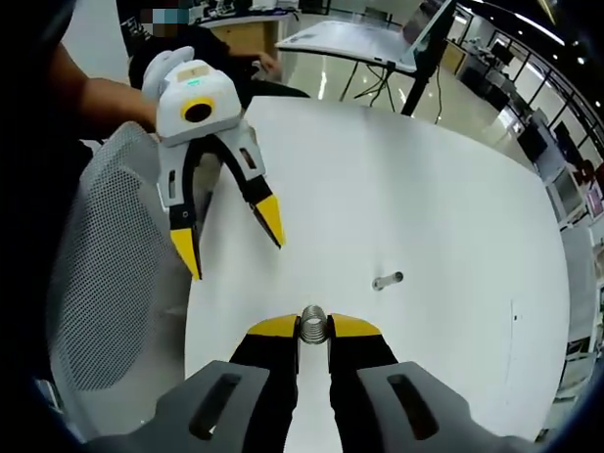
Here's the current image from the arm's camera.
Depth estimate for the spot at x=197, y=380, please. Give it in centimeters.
Estimated at 5 centimetres.

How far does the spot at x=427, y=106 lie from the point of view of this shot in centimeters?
About 178 centimetres.

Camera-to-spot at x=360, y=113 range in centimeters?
Somewhere near 40 centimetres.

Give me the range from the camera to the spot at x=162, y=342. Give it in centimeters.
Around 23 centimetres.

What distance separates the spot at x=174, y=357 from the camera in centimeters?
Its depth is about 23 centimetres.

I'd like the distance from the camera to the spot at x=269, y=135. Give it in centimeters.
Its depth is about 35 centimetres.

